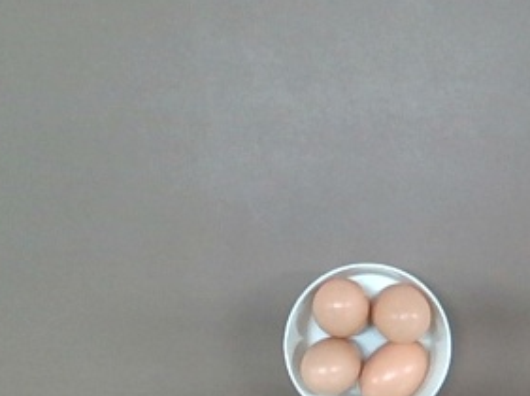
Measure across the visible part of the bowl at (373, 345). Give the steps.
True size ≈ 12.0 cm
Opposite edges: (283, 345), (449, 345)
Apparent size = 449 - 283 = 166 px
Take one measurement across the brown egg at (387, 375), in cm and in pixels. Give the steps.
True size ≈ 4.5 cm
Opposite edges: (363, 375), (425, 375)
Apparent size = 425 - 363 = 62 px
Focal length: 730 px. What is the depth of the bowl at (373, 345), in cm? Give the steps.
Depth = focal length · true size / apparent size = 730 · 12.0 / 166 = 52.8 cm
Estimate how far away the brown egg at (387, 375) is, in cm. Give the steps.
Depth = focal length · true size / apparent size = 730 · 4.5 / 62 = 53.0 cm
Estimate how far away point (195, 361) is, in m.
0.572
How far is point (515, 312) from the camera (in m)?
0.562
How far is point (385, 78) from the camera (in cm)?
54.5
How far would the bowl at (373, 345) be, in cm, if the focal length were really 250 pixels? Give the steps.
Depth = focal length · true size / apparent size = 250 · 12.0 / 166 = 18.1 cm
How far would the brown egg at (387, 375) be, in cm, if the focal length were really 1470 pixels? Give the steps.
Depth = focal length · true size / apparent size = 1470 · 4.5 / 62 = 106.7 cm
